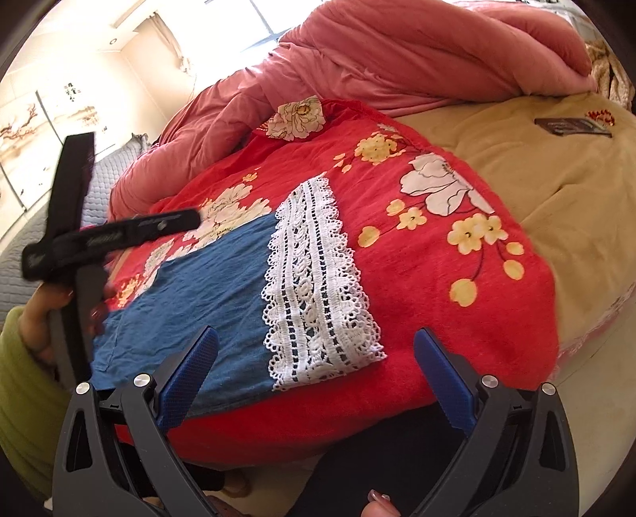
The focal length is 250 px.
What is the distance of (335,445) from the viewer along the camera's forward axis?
0.119m

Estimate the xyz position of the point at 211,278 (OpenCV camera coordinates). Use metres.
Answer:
(-0.105, 0.017, 0.229)

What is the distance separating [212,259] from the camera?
26.9 centimetres

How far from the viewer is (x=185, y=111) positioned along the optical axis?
0.684 metres

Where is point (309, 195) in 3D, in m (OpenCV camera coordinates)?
(-0.006, -0.064, 0.230)

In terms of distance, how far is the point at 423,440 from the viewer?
0.087 meters

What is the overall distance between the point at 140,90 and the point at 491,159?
3482mm

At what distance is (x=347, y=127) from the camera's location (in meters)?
0.405

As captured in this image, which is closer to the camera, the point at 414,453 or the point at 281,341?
the point at 414,453

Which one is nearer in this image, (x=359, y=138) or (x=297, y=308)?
(x=297, y=308)

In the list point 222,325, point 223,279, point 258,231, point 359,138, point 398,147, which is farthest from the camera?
point 359,138

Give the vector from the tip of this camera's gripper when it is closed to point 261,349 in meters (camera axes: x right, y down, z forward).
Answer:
(-0.036, 0.019, 0.016)

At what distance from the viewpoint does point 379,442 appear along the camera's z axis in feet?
0.330

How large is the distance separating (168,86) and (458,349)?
340.9cm

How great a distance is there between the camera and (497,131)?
21.9 centimetres

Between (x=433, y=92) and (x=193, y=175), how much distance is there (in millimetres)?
664

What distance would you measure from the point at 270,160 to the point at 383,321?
475 millimetres

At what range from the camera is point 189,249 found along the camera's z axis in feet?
1.256

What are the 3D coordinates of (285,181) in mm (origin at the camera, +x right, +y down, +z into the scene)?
(-50, -130, 382)

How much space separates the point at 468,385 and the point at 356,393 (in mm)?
69

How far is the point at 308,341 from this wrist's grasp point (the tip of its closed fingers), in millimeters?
16

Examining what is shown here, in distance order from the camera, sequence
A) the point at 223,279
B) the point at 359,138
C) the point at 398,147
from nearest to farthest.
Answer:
1. the point at 223,279
2. the point at 398,147
3. the point at 359,138

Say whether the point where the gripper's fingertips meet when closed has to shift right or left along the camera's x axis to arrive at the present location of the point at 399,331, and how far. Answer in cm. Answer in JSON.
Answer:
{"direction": "right", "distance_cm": 4.4}

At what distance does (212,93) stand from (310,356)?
86.5 centimetres

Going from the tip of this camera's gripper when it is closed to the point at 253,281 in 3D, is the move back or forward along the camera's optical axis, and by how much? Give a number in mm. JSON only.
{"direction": "forward", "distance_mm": 63}

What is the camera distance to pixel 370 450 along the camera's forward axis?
0.100 meters
